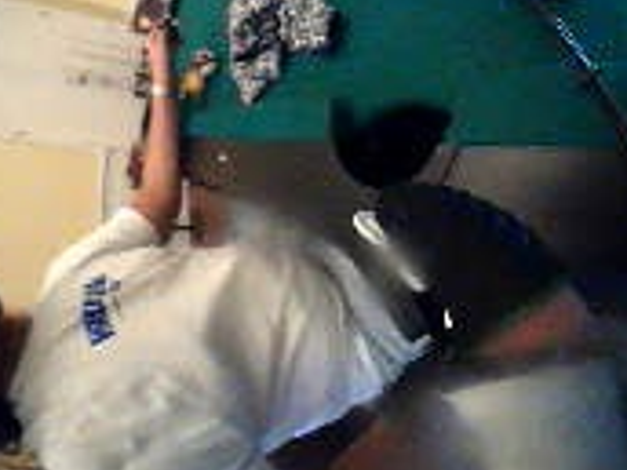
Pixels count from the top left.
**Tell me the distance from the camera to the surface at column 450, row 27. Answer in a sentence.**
The depth of the surface at column 450, row 27 is 181 millimetres.

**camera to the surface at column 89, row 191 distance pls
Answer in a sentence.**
From the look of it, the surface at column 89, row 191 is 2289 millimetres from the camera.

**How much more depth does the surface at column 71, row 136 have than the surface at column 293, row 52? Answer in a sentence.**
Along the optical axis, the surface at column 71, row 136 lies beyond the surface at column 293, row 52 by 1865 millimetres.

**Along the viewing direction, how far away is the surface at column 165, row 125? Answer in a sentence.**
The scene depth at the surface at column 165, row 125 is 537 millimetres.

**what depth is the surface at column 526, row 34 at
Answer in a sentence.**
The surface at column 526, row 34 has a depth from the camera of 139 millimetres.

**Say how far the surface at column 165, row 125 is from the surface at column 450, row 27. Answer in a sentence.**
The 3D distance between the surface at column 165, row 125 and the surface at column 450, row 27 comes to 573 millimetres.

